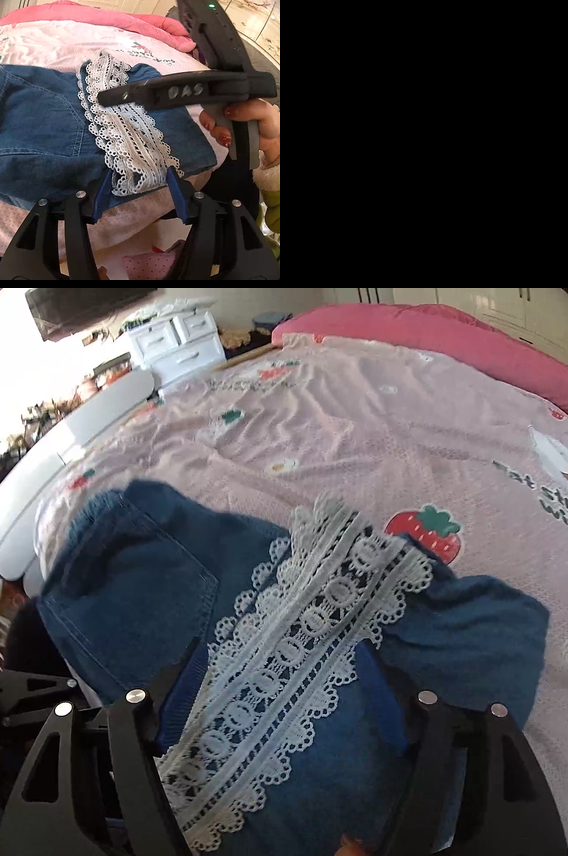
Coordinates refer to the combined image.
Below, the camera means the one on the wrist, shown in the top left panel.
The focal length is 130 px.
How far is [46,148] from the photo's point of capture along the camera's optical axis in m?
0.092

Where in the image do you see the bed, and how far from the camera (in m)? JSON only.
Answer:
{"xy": [53, 45], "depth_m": 0.228}

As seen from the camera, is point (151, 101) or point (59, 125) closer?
point (151, 101)

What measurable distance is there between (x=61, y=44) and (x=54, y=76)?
243 millimetres

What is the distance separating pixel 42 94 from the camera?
112 mm

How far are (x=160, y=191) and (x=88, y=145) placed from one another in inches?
3.99

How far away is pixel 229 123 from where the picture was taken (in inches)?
4.43

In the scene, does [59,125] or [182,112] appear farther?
[182,112]

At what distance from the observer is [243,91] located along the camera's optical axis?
0.206 ft

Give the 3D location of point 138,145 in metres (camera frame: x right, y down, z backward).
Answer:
(-0.001, 0.005, -0.122)

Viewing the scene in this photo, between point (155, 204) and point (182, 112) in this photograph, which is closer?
point (155, 204)

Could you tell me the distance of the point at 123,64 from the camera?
0.191 meters

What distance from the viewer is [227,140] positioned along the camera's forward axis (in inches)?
4.67

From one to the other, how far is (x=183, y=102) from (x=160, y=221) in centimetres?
67.4

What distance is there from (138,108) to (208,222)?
0.148m

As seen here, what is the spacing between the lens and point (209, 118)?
0.120 meters

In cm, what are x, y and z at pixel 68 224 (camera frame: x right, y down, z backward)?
(-3.6, 4.3, -5.0)

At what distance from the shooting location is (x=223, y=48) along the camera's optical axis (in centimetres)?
6.3
